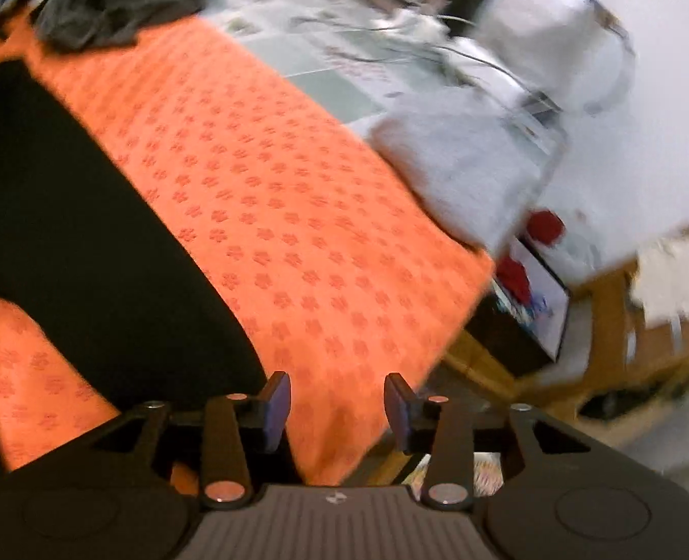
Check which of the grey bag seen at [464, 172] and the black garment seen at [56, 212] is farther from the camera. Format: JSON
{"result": "grey bag"}
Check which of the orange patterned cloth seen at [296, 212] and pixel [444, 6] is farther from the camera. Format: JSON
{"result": "pixel [444, 6]"}
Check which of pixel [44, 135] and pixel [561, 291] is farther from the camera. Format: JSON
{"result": "pixel [561, 291]"}
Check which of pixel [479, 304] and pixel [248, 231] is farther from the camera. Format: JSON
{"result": "pixel [479, 304]"}
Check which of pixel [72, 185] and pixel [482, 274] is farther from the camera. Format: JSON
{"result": "pixel [482, 274]"}
